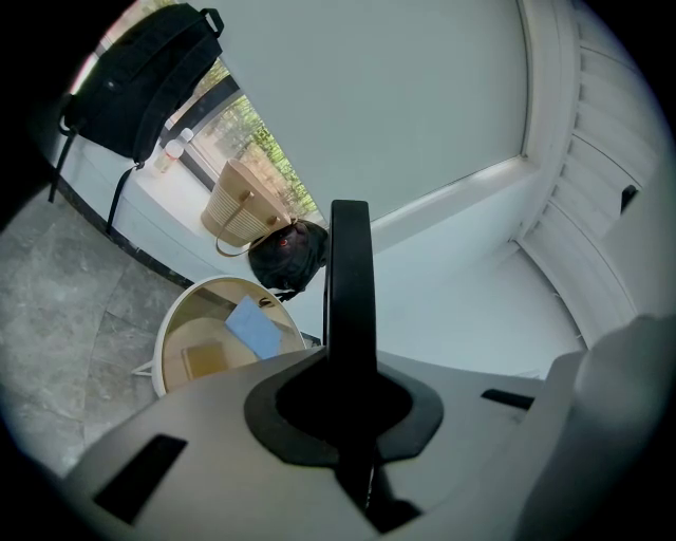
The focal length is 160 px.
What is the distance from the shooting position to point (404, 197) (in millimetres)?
906

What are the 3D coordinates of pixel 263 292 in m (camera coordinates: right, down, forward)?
(-0.323, 0.108, 0.659)

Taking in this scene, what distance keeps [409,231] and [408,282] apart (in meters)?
0.57

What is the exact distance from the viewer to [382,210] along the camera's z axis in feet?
3.12

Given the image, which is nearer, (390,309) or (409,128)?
(409,128)

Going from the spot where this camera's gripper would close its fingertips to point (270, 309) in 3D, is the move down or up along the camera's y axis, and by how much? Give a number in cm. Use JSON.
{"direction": "down", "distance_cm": 15.2}

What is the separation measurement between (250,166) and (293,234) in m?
0.58

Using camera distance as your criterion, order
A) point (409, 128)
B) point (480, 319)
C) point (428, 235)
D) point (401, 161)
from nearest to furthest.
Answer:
1. point (409, 128)
2. point (401, 161)
3. point (428, 235)
4. point (480, 319)

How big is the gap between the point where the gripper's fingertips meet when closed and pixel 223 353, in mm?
652

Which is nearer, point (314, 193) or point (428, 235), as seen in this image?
point (314, 193)

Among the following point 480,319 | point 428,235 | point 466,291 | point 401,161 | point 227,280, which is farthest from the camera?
point 466,291

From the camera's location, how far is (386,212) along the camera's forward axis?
0.97 meters

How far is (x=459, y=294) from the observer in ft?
5.03

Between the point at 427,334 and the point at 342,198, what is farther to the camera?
the point at 427,334

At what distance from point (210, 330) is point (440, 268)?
1.68 metres

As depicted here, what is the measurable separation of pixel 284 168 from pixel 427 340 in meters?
1.99

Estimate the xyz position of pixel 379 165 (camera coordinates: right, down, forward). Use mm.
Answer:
(216, -521, 719)

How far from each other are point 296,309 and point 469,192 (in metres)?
1.44

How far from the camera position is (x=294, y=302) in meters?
1.02

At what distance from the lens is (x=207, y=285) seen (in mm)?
405

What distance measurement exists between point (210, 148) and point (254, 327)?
2.989 ft

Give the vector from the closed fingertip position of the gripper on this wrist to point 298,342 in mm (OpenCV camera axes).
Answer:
(-201, 321, 629)

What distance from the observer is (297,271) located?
645 millimetres

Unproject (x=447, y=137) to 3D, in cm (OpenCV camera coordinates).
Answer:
(61.6, -72.8, 64.1)

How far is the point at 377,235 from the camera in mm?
952

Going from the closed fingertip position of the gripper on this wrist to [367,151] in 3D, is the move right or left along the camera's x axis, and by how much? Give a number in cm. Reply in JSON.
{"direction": "right", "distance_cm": 13.3}

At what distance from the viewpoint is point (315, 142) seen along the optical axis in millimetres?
574
